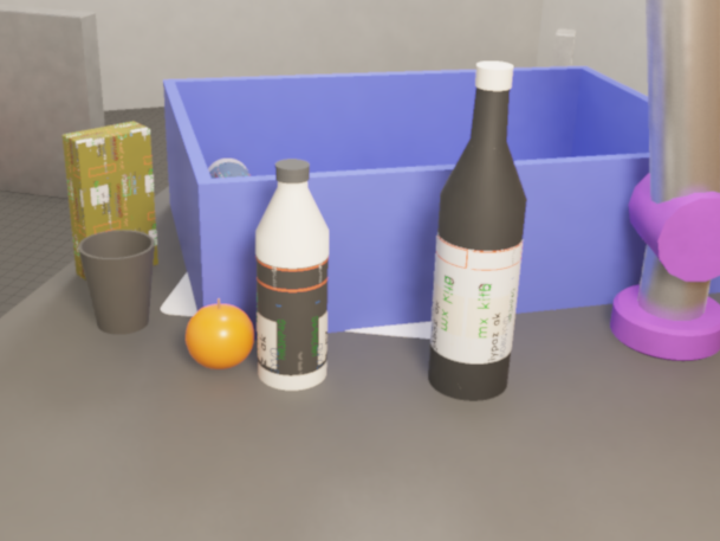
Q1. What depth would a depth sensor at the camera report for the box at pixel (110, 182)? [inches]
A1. Its depth is about 41.9 in.

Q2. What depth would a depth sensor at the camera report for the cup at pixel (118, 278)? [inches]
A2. Its depth is about 37.6 in.

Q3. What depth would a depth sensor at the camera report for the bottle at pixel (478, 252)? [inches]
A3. Its depth is about 32.7 in.

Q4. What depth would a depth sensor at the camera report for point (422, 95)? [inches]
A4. Its depth is about 52.7 in.

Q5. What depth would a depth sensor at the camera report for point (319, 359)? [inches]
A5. Its depth is about 35.6 in.

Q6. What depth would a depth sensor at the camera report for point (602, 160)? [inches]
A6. Its depth is about 39.6 in.

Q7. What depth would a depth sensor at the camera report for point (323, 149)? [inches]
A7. Approximately 52.5 in.

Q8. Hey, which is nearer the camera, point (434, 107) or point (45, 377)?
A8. Point (45, 377) is closer.

